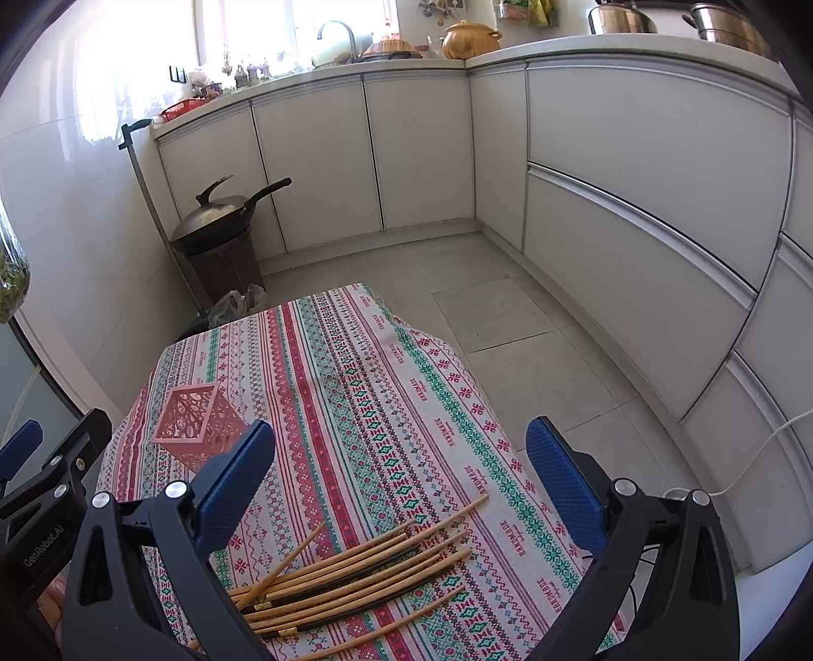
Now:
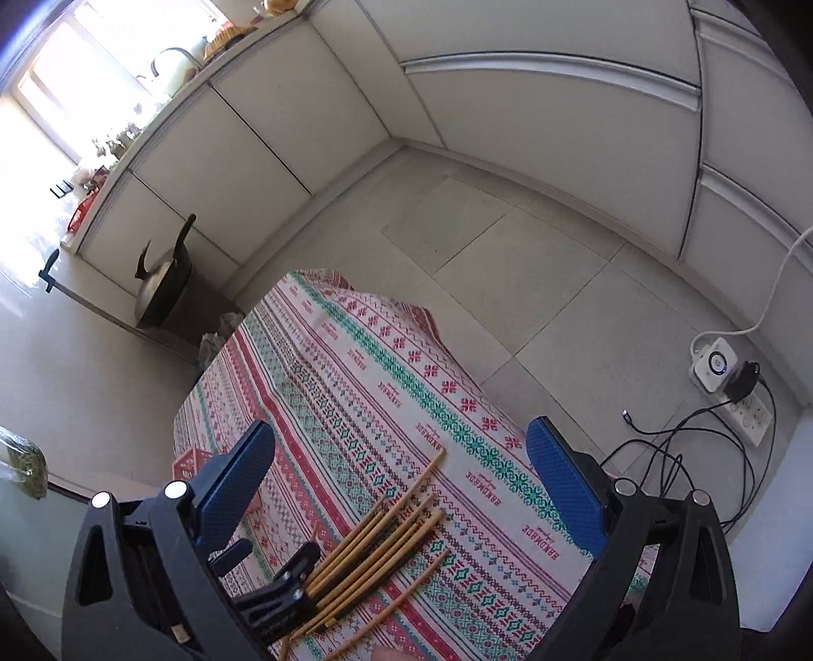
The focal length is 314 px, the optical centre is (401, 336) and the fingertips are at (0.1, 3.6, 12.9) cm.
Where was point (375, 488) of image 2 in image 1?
[404, 511]
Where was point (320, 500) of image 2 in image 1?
[332, 503]
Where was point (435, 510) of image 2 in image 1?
[462, 547]
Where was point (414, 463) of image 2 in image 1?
[453, 499]
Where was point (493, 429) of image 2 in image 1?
[532, 491]
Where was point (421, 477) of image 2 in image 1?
[457, 514]
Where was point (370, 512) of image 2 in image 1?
[389, 532]
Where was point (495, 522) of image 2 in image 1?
[515, 570]
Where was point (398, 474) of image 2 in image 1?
[433, 504]
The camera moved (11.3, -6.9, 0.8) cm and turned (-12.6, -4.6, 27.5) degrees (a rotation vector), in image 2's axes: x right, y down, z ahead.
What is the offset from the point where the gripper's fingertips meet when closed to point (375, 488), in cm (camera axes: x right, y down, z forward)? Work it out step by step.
Same point in image 1: (404, 511)
Lens distortion: too large to triangulate
Depth ≈ 28.5 cm
Right of the camera ≈ -2.5 cm
Down from the camera ≈ 15.1 cm
From the fingertips = (right, down, depth) - fingertips = (-2.5, 15.1, 28.5) - (0.1, 3.6, 12.9) = (-2.6, 11.5, 15.6) cm
Between the fingers? no
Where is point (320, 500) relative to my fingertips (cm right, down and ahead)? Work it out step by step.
Same point in image 1: (332, 503)
Lens distortion: too large to triangulate
Depth ≈ 30.7 cm
Right of the camera ≈ -9.0 cm
Down from the camera ≈ 18.3 cm
From the fingertips = (right, down, depth) - fingertips = (-9.0, 18.3, 30.7) - (0.1, 3.6, 12.9) = (-9.1, 14.7, 17.8) cm
Between the fingers? no
